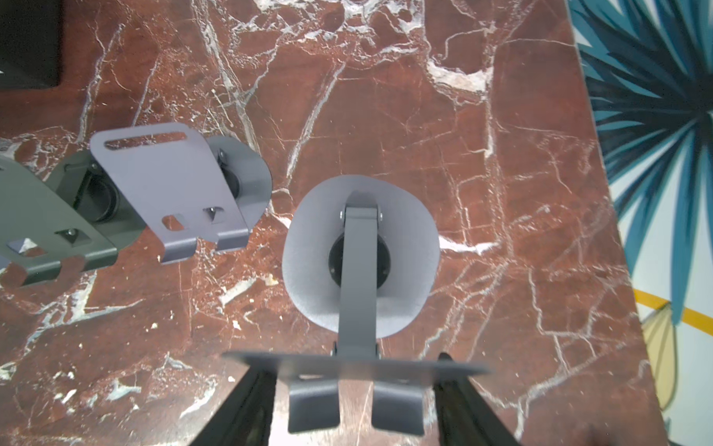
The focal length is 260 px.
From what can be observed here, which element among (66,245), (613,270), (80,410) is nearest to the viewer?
(66,245)

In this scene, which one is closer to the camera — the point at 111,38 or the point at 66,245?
the point at 66,245

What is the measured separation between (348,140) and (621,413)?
0.34 meters

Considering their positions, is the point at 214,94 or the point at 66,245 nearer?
the point at 66,245

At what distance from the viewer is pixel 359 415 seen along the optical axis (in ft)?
0.74

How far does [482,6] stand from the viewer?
261 mm

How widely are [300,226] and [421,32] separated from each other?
22.7 cm

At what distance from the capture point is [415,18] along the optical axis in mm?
253

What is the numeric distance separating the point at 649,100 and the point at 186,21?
446 mm

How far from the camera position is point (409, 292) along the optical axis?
0.14m

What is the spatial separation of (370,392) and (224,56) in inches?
12.00

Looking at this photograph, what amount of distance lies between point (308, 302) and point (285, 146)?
0.14 m

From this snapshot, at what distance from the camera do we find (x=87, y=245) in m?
0.18

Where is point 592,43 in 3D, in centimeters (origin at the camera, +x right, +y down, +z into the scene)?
(25.1, -17.8, 27.9)

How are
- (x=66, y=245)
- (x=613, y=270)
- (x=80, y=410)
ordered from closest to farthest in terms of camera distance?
(x=66, y=245), (x=80, y=410), (x=613, y=270)

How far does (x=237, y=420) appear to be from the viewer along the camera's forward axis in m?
0.07

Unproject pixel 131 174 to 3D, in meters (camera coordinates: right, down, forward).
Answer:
(-0.129, -0.026, 0.147)

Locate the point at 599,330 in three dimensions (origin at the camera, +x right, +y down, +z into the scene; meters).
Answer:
(0.225, 0.092, 0.249)

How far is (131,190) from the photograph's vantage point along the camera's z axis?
15.3 centimetres

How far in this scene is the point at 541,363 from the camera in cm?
24.2

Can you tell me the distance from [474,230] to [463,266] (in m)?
0.03

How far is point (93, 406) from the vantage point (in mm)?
208

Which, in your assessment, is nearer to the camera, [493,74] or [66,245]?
[66,245]
